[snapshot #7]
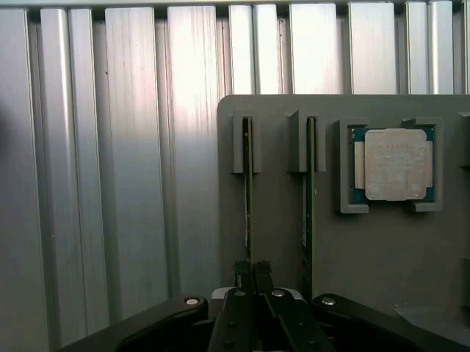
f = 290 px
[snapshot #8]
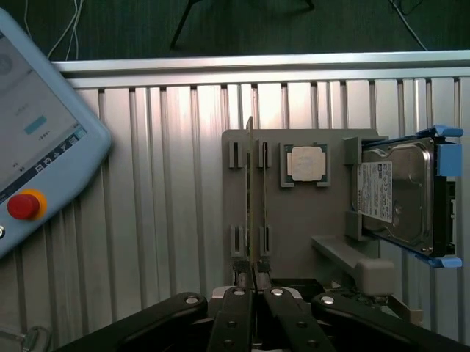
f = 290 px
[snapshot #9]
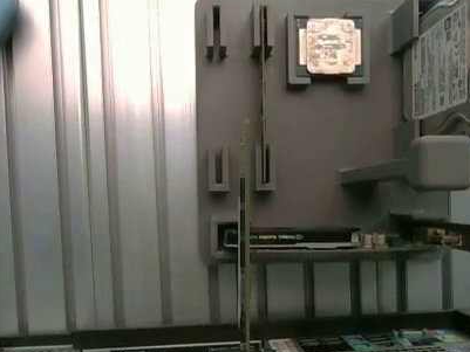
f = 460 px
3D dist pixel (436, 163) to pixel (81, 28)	29.2 centimeters
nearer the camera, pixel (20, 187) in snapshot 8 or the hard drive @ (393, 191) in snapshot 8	The hard drive @ (393, 191) in snapshot 8
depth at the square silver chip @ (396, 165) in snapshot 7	17.2 centimeters
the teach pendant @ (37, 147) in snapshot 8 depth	34.1 centimeters
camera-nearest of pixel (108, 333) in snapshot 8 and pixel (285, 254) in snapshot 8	Pixel (108, 333) in snapshot 8
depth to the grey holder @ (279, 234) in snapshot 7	18.3 centimeters
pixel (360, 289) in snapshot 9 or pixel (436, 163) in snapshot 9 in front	Pixel (436, 163) in snapshot 9
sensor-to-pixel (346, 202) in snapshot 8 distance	38.0 centimeters
